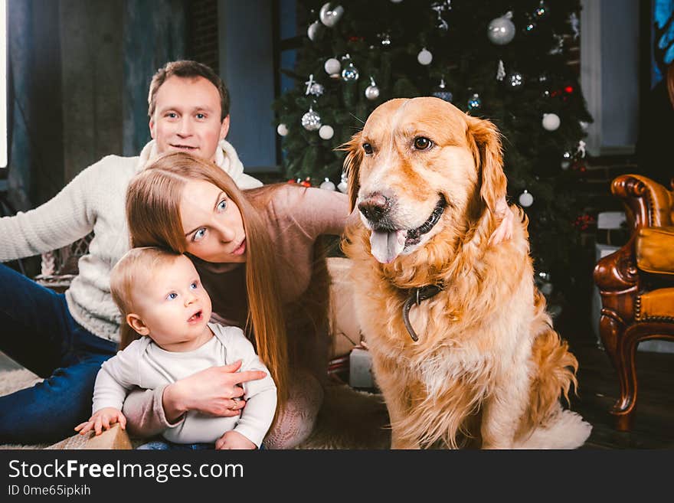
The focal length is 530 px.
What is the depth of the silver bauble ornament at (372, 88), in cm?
147.9
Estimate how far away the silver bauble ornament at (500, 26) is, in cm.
149.8
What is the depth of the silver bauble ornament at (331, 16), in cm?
195.6
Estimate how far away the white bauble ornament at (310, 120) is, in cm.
167.8
